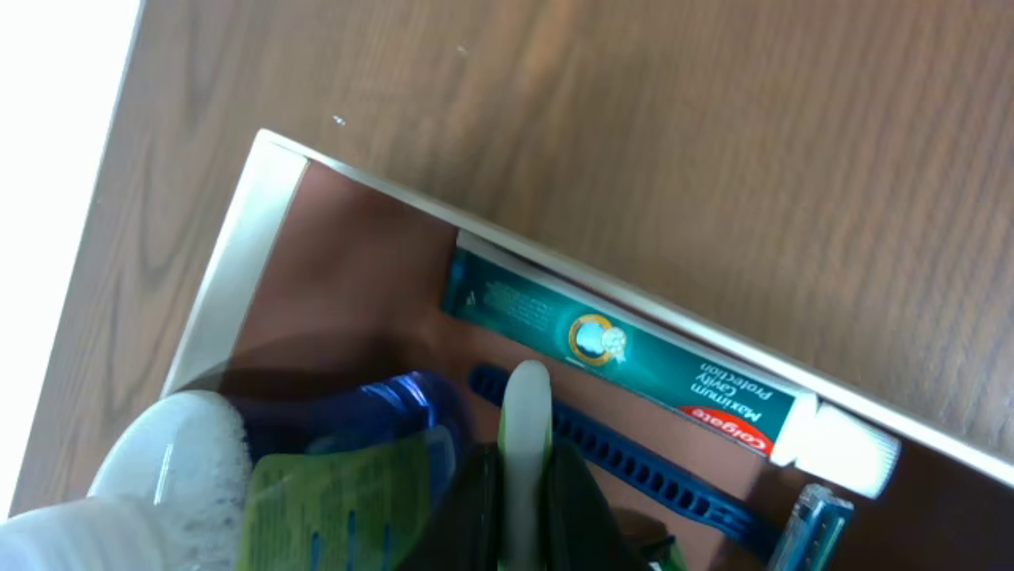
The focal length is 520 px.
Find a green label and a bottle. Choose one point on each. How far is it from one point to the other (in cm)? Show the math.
Green label: pixel (670, 386), depth ≈ 14.3 cm
Bottle: pixel (156, 517), depth ≈ 10.2 cm
Gap across the image ≈ 11.7 cm
Depth gap = 14.3 - 10.2 = 4.1 cm
Straight-line distance = sqrt(gap across the image^2 + depth gap^2) = sqrt(11.7^2 + 4.1^2) = 12.4 cm
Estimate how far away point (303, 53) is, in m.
0.264
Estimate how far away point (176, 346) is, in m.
0.288
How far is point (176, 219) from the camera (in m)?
0.303
